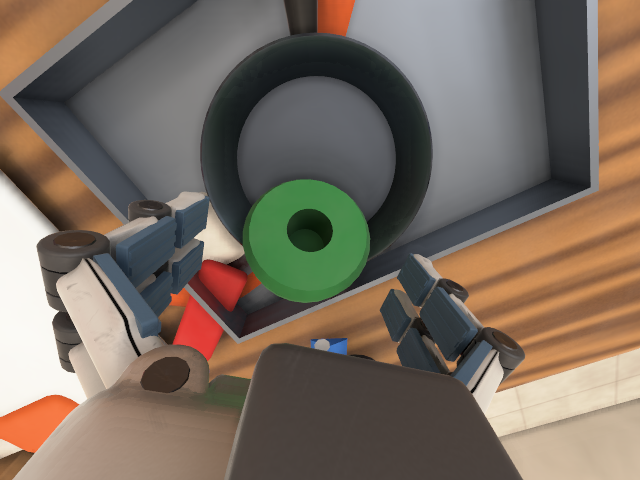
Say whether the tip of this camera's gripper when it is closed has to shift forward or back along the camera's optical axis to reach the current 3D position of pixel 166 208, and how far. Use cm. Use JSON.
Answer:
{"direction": "back", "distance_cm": 4.7}

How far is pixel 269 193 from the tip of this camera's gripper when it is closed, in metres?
0.047

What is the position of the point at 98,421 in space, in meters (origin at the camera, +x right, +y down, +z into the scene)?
(-0.032, 0.027, 0.035)

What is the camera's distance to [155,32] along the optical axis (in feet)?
0.477

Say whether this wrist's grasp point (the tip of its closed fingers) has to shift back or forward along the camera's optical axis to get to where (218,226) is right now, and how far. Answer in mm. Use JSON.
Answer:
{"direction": "forward", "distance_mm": 42}

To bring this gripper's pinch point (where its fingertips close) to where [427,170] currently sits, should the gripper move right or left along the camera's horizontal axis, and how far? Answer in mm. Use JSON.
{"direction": "right", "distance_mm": 77}

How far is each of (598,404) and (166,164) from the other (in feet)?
9.135

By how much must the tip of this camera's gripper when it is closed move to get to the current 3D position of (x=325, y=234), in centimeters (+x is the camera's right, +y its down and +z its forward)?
(1.3, -1.6, 1.9)

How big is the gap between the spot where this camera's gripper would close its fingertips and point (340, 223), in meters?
0.032

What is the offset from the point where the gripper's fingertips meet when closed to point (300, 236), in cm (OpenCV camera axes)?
(-0.5, -1.5, 3.2)

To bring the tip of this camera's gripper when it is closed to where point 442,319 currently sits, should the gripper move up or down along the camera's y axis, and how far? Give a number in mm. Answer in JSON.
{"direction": "down", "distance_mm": 23}

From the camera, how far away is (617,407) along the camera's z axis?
5.407 ft

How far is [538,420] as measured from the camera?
5.652ft

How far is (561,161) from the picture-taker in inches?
6.91

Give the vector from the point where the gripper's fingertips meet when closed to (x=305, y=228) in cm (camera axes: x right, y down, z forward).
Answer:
(-0.2, -2.1, 3.3)

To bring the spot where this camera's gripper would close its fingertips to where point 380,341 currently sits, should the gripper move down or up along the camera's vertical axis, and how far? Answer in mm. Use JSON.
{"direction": "down", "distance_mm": 102}

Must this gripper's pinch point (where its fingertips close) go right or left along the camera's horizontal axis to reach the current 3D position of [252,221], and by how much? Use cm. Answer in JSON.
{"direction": "left", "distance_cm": 3.1}

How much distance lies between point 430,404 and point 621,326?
1.355 ft

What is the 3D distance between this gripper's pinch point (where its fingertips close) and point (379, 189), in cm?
8.4

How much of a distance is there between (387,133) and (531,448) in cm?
258.8
